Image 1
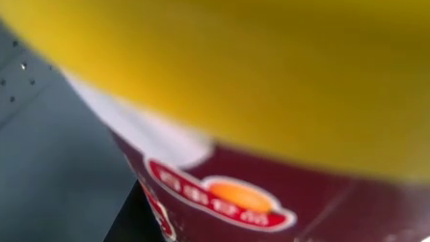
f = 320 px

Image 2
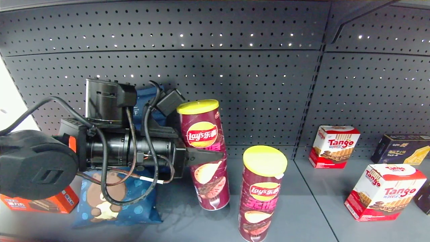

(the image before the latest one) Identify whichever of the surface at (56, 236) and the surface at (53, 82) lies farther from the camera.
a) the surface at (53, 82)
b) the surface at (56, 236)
a) the surface at (53, 82)
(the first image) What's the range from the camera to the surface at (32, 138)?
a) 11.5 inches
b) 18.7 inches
a) 11.5 inches
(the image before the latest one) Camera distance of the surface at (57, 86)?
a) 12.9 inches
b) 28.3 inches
a) 12.9 inches
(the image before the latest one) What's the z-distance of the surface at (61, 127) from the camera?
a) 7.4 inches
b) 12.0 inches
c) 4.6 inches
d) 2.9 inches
b) 12.0 inches
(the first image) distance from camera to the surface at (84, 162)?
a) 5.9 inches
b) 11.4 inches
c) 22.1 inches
b) 11.4 inches
